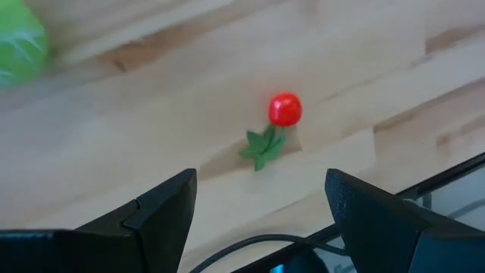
> To drag a cursor across this photo from the green ball located at (15, 42) to the green leaf located at (263, 146), which way would you move the mouse, right or left?
right
> Would the claim 'the green leaf located at (263, 146) sits to the left of the green ball located at (15, 42) from the camera's view' be a mistake?
yes
> Ranking the objects by how close they appear to the image's bottom edge, closest first, does the green ball located at (15, 42) rank above the green leaf located at (263, 146)?
no
